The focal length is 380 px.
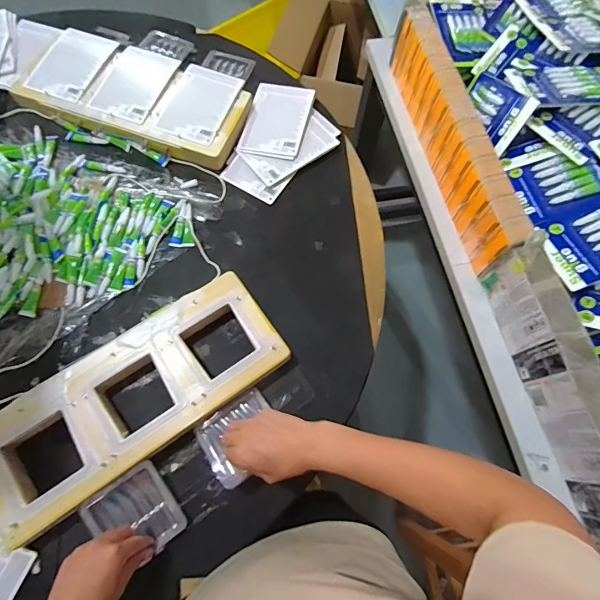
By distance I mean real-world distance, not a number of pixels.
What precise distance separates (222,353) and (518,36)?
778 mm

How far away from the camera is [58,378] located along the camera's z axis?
0.544m

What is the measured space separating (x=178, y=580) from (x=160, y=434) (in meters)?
0.183

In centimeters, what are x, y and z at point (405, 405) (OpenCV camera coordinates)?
(36.9, 37.1, 134.8)

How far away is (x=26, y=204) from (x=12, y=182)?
65 millimetres

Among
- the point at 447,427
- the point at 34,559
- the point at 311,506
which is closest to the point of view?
the point at 34,559

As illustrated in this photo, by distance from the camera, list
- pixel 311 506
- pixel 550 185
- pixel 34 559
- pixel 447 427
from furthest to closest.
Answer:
pixel 447 427, pixel 311 506, pixel 550 185, pixel 34 559

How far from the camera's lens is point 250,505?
20.91 inches

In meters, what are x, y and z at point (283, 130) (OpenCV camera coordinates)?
(-0.031, -0.323, 0.731)

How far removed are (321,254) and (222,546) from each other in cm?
46.1

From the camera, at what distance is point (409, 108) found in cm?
78.1

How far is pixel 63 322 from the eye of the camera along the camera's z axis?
0.602 m

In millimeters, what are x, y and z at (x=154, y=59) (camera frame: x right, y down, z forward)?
(-285, -472, 753)

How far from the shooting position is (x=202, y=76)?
2.426 feet

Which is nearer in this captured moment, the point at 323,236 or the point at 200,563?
the point at 200,563

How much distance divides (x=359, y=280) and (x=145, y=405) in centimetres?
39.5

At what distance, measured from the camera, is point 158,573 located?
0.493 m

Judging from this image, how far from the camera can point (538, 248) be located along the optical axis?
56.2 centimetres

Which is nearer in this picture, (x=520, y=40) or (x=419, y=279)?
(x=520, y=40)

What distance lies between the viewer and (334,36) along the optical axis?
145.7 cm

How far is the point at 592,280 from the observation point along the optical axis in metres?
0.542

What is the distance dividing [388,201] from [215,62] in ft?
2.633
